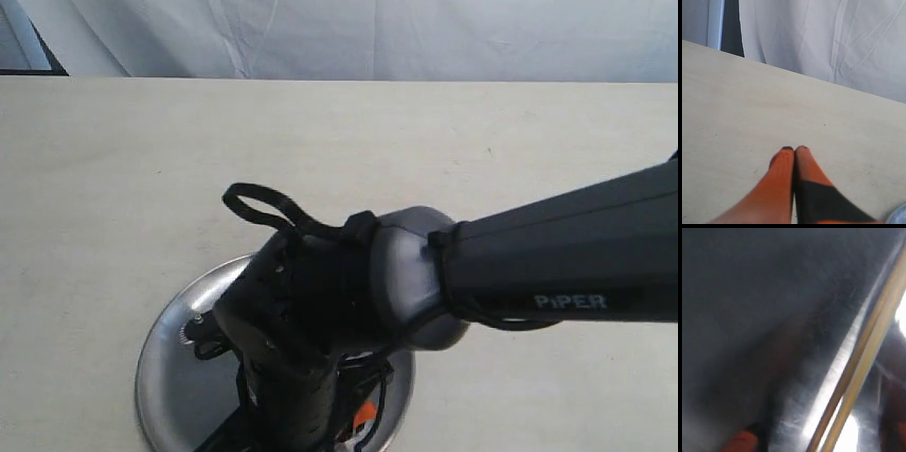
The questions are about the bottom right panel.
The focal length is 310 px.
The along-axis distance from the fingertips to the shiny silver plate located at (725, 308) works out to 0.8 cm.
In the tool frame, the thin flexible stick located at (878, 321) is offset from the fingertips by 1.7 cm to the right, 4.8 cm up and 0.3 cm forward.
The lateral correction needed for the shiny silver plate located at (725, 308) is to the left.
